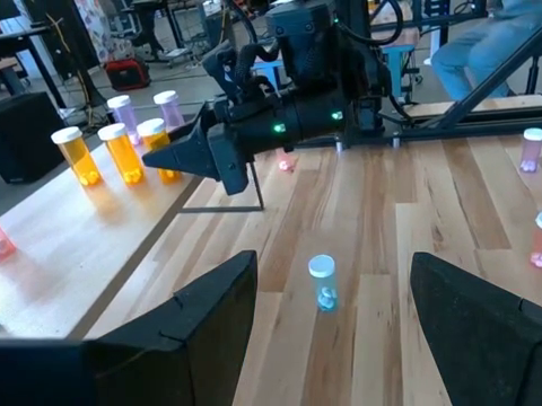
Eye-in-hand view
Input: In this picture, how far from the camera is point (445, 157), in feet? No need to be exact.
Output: 2 ft
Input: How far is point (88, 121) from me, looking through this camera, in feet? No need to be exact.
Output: 12 ft
